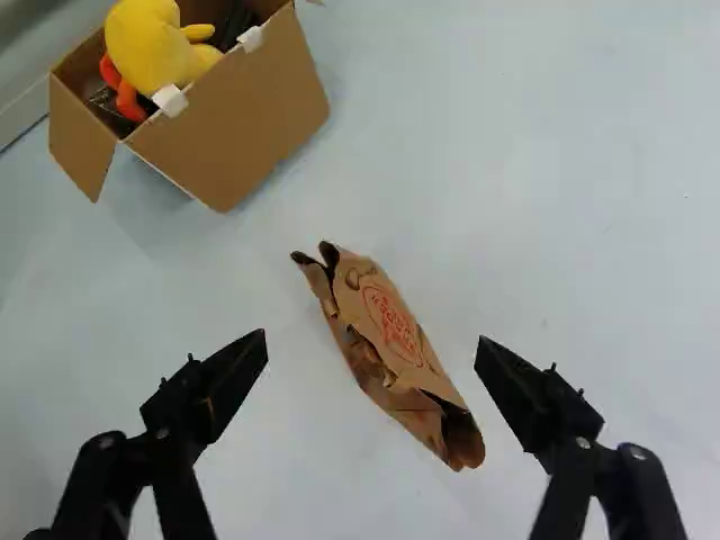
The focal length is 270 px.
Question: quick check: the spot at pixel (x=401, y=66) or the spot at pixel (x=214, y=123) closer to cam?
Answer: The spot at pixel (x=214, y=123).

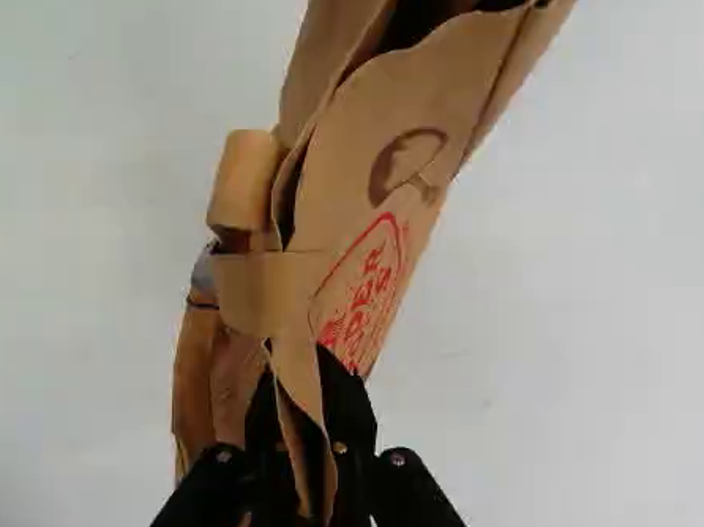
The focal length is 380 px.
Question: quick check: the spot at pixel (x=580, y=262) or the spot at pixel (x=674, y=491) closer to cam?
Answer: The spot at pixel (x=580, y=262).

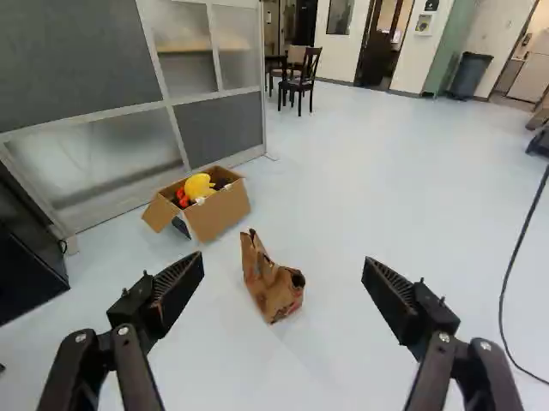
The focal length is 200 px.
Question: quick check: the spot at pixel (x=483, y=20) or the spot at pixel (x=267, y=234) closer to cam?
Answer: The spot at pixel (x=267, y=234).

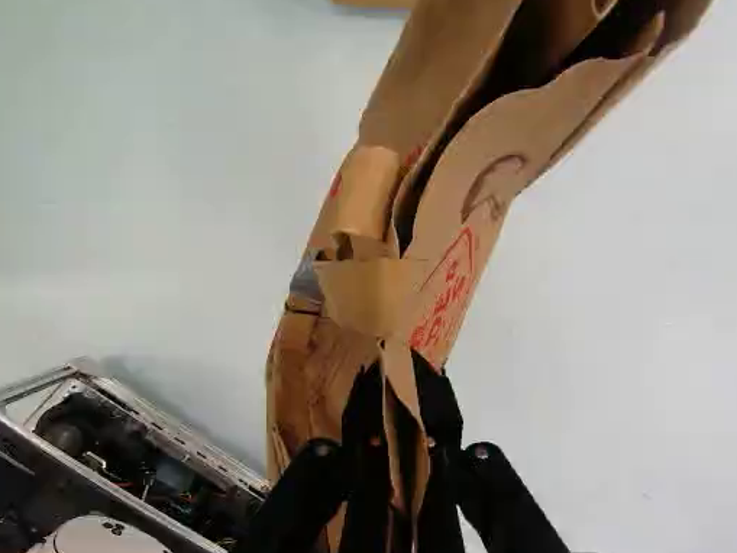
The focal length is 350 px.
Question: quick check: the spot at pixel (x=513, y=450) or the spot at pixel (x=478, y=498) closer to cam?
Answer: The spot at pixel (x=478, y=498).

